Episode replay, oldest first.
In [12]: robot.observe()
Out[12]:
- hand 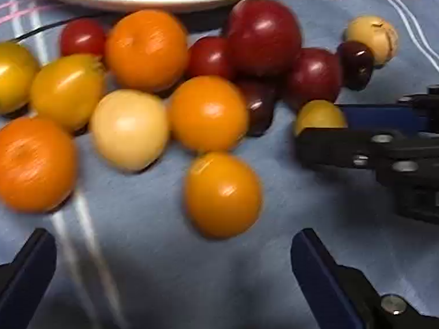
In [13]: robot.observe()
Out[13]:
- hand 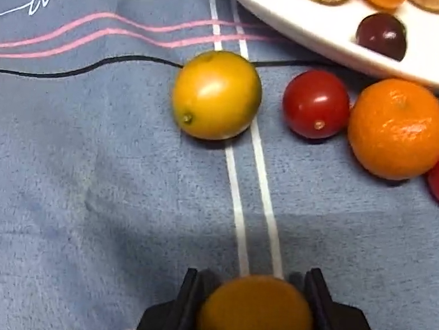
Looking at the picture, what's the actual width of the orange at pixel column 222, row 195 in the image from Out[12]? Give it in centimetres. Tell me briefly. It's about 4 cm across.
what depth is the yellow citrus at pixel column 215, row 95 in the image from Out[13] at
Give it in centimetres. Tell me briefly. It's about 13 cm away.
